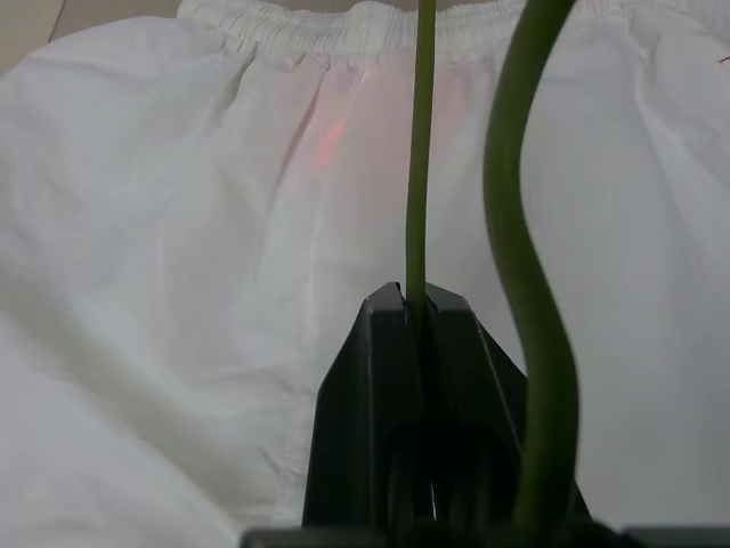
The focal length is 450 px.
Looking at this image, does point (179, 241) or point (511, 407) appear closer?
point (511, 407)

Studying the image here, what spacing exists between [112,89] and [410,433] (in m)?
0.267

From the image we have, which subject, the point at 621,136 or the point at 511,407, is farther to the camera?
the point at 621,136

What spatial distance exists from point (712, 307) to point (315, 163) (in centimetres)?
18.2

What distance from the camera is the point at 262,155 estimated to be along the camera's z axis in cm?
22.6

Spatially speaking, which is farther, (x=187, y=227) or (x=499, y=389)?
(x=187, y=227)

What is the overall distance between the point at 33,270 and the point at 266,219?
12.1 centimetres

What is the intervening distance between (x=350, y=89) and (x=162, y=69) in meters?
0.107

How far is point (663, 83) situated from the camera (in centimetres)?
21.1

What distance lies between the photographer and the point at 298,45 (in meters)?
0.245

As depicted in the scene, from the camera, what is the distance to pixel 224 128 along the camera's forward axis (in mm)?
235

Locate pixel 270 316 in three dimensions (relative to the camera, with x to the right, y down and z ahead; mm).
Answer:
(-41, 19, 202)

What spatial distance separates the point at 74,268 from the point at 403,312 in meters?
0.209

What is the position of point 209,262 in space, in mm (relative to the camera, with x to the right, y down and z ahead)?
(-72, -6, 213)

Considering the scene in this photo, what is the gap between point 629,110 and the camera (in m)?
0.210

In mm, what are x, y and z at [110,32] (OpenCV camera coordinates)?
(-148, -141, 263)

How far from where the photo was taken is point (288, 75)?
0.240 m

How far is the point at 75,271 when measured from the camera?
0.731 feet

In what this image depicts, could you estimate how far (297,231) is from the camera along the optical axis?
214mm

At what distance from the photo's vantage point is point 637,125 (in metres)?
0.208

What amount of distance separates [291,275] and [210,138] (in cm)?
8.9
